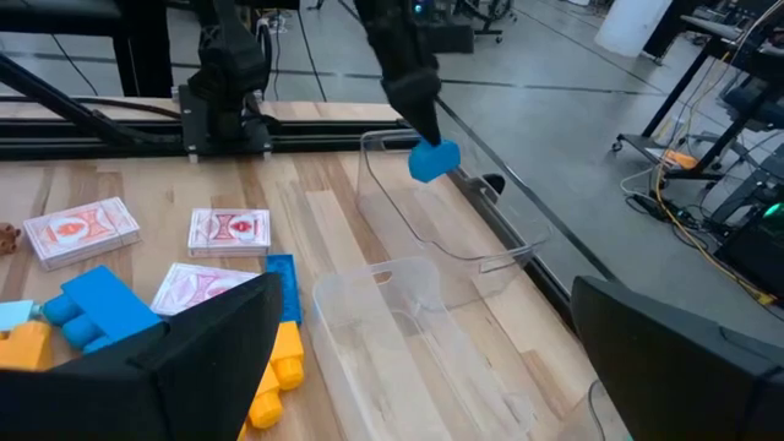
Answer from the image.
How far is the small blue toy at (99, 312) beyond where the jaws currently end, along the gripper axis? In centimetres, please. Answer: 21.0 cm forward.
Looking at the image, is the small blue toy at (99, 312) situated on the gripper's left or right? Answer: Left, as far as I can tell.
